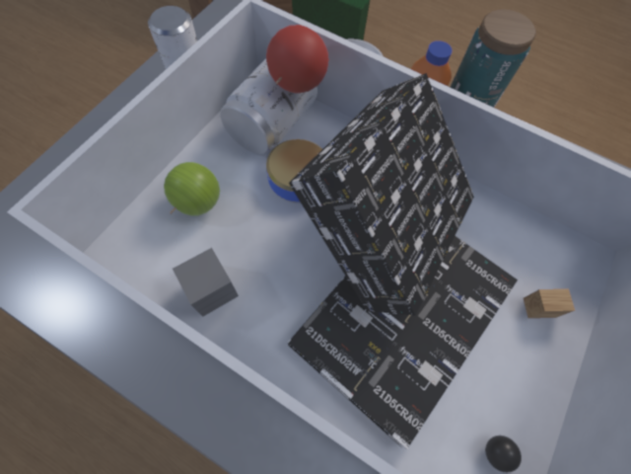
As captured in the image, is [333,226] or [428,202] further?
[428,202]

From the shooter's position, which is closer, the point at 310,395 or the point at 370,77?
the point at 310,395

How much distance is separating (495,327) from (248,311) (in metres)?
0.298

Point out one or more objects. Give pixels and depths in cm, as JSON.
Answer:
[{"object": "box", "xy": [388, 197], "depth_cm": 36.1}, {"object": "ball", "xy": [503, 453], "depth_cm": 38.5}, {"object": "book", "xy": [401, 347], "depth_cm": 43.3}, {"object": "jar", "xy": [262, 111], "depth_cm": 49.3}]

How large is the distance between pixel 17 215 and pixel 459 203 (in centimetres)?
47.3

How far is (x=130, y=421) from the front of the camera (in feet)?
3.950

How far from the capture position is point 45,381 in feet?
4.076

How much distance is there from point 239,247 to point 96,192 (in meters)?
0.178

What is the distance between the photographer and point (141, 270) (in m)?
0.484

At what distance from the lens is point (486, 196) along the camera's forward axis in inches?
21.55

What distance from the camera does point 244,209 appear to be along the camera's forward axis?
524 mm

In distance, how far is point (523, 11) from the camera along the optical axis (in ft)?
6.853

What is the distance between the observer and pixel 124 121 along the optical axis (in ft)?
1.449

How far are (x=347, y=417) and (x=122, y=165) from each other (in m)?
0.394

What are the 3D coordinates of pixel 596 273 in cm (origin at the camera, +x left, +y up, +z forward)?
(-36.5, -4.7, 50.4)

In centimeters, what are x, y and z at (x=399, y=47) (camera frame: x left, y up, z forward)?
(-42.0, 94.0, 193.7)

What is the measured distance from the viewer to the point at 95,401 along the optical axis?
4.014 feet

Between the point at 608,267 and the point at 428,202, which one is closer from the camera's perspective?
the point at 428,202
